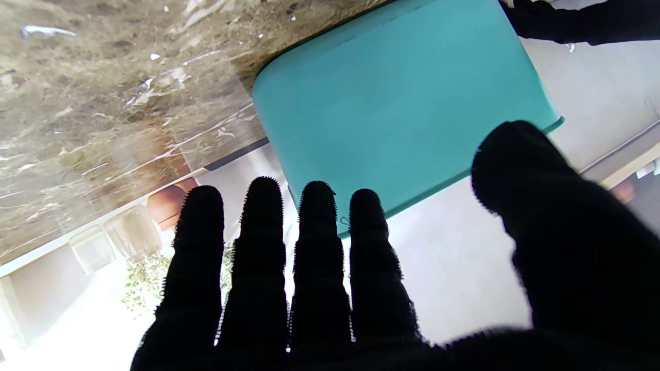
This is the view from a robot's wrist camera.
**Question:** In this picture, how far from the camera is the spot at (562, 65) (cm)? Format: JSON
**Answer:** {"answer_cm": 67.5}

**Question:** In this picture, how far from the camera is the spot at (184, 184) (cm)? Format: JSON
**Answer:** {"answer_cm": 54.3}

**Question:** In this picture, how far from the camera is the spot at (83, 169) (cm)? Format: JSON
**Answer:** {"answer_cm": 24.9}

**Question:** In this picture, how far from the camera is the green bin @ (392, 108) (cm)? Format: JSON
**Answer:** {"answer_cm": 21.5}

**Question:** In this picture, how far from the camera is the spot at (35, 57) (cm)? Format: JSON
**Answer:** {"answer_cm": 11.4}

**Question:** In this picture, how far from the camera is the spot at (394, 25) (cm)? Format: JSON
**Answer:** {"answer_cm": 21.8}

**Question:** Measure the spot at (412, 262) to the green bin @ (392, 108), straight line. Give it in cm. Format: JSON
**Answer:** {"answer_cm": 49.4}

